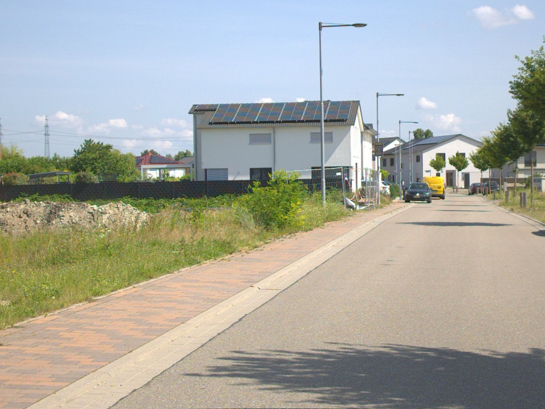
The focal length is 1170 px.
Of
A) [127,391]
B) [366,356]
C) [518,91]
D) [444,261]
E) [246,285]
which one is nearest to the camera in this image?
[127,391]

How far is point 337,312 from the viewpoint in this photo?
43.8ft

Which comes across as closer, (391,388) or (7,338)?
(391,388)

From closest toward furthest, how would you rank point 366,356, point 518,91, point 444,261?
point 366,356 → point 444,261 → point 518,91

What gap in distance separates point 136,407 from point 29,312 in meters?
4.81

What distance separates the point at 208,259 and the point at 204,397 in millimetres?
12586

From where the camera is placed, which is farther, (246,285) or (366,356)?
(246,285)

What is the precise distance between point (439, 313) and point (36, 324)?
15.0 ft

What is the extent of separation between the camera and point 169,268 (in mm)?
18156

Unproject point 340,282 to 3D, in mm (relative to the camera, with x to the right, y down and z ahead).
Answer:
(988, 1133, 17054)

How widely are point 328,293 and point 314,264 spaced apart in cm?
468

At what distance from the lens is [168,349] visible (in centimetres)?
1042

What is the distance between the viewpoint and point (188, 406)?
26.0 ft

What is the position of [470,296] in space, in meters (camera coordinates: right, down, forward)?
(2.62, 1.20, 15.41)

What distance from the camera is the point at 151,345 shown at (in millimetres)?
10556

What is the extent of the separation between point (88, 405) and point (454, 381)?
9.49 feet

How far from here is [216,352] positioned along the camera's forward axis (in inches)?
409

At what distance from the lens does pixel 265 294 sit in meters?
15.4

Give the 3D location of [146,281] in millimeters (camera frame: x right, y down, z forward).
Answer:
(-1811, 1092, 16761)

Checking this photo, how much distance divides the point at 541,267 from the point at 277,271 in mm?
4954

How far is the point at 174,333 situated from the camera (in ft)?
37.2

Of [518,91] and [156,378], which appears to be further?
[518,91]

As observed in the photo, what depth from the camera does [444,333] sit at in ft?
38.6
